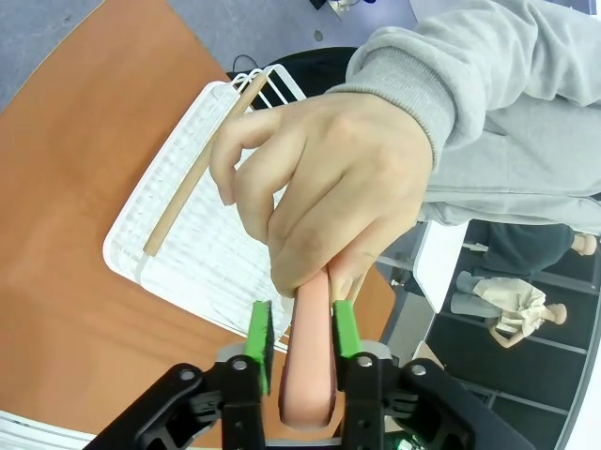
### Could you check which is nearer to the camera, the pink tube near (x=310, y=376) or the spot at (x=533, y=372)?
The pink tube near (x=310, y=376).

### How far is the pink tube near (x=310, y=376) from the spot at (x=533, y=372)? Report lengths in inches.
190.8 in.

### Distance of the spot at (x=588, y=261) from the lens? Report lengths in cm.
356.5 cm.

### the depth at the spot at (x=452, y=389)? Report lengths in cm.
8.9 cm.

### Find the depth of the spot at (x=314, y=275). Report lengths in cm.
16.7 cm.

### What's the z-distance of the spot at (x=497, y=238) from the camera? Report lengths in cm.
204.2 cm.

